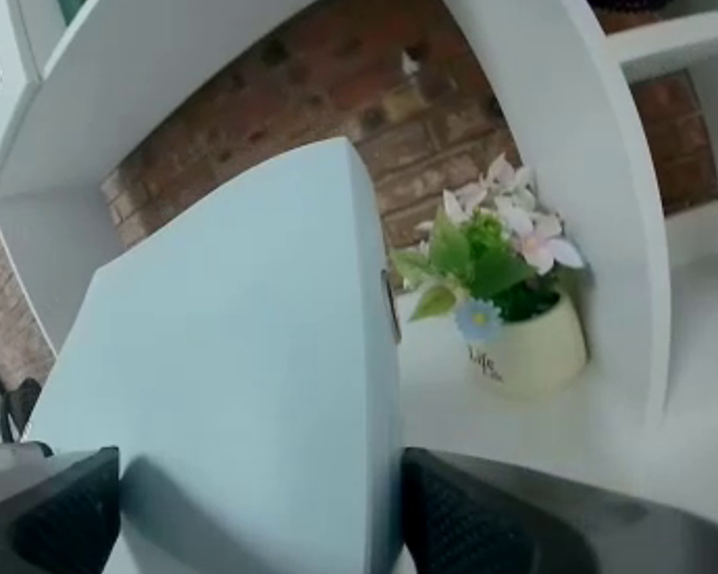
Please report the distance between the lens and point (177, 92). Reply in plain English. The estimated depth of point (177, 92) from the camera is 41 centimeters.
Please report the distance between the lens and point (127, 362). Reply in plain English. The estimated depth of point (127, 362) from the camera is 9 centimeters.
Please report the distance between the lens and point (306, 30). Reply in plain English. The estimated depth of point (306, 30) from the camera is 44 centimeters.
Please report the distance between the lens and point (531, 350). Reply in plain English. The estimated depth of point (531, 350) from the camera is 29 centimeters.
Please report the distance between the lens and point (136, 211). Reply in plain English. The estimated depth of point (136, 211) from the camera is 60 centimeters.
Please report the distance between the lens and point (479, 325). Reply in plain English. The estimated depth of point (479, 325) from the camera is 25 centimeters.
